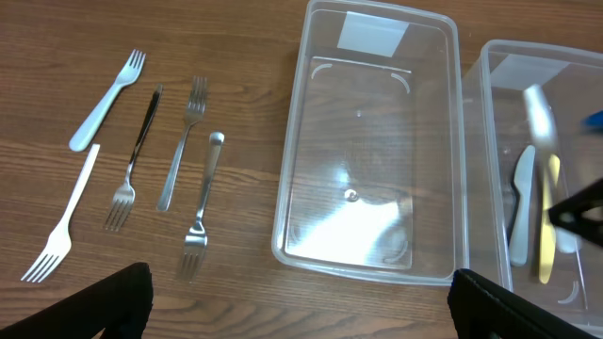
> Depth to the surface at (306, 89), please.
approx. 439 millimetres
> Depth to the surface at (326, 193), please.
approx. 393 millimetres
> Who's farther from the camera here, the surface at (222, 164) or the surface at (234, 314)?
the surface at (222, 164)
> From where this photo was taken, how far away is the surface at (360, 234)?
approx. 380 millimetres
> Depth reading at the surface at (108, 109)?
approx. 401 millimetres
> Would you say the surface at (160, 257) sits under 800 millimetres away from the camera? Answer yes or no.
yes
